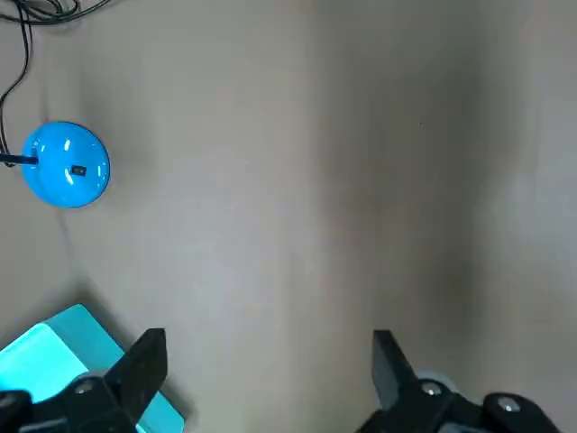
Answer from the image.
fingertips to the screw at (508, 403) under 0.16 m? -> Yes
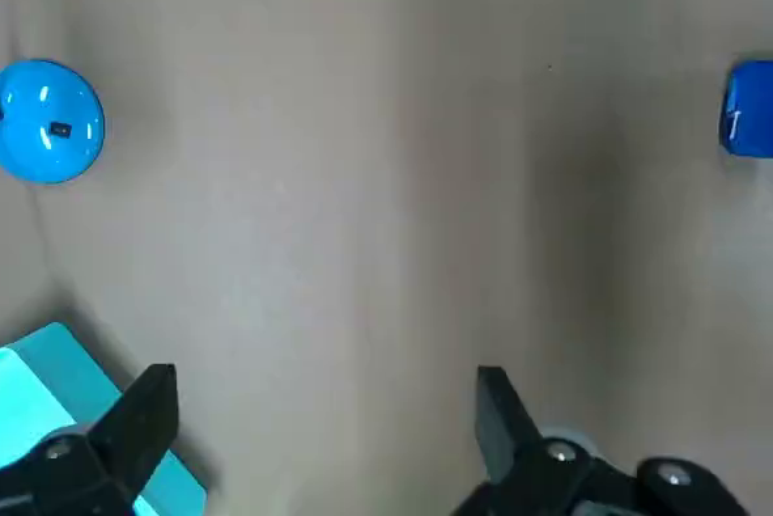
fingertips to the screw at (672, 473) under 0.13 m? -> Yes
